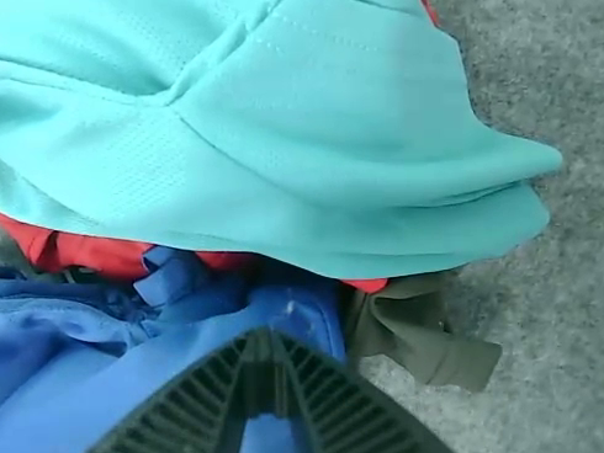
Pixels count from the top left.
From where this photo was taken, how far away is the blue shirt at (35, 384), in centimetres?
19.2
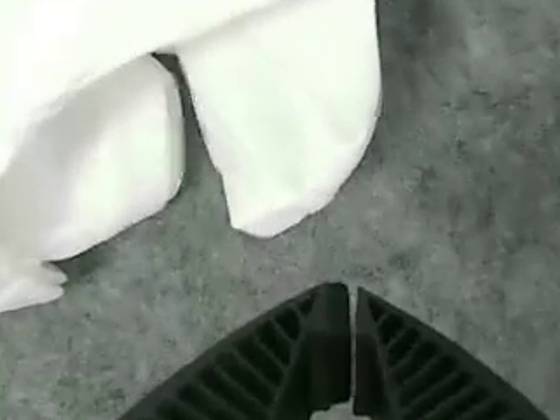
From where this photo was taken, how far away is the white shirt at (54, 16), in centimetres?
17.0
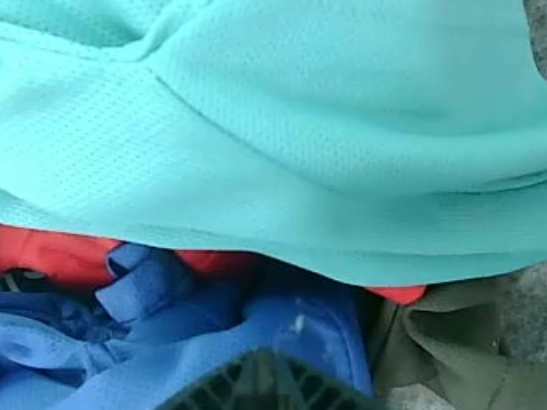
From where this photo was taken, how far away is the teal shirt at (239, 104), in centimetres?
13.7
